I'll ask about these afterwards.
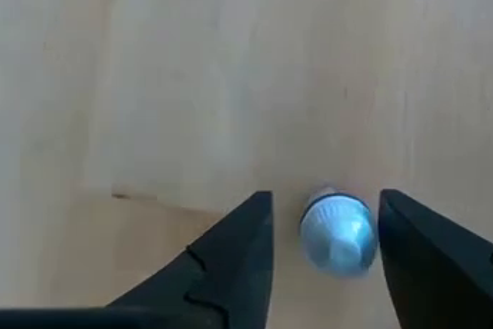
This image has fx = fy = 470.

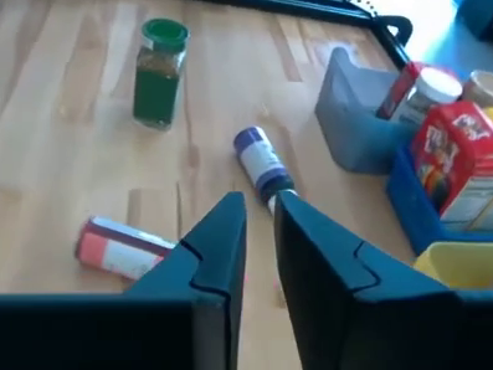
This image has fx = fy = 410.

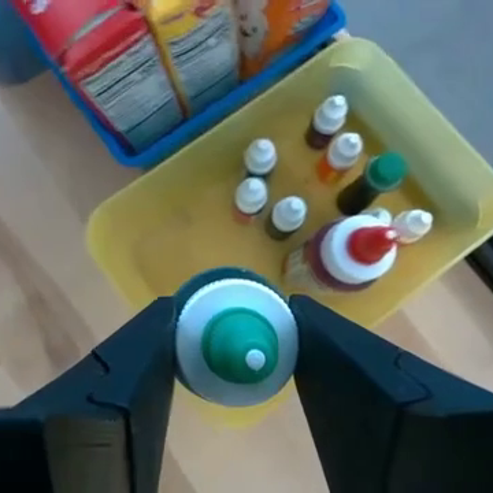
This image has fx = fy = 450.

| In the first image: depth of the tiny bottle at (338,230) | 10.0 centimetres. |
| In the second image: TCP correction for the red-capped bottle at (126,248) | 8.4 centimetres to the left, then 11.6 centimetres down. |
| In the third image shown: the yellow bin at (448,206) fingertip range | 20.4 centimetres. |
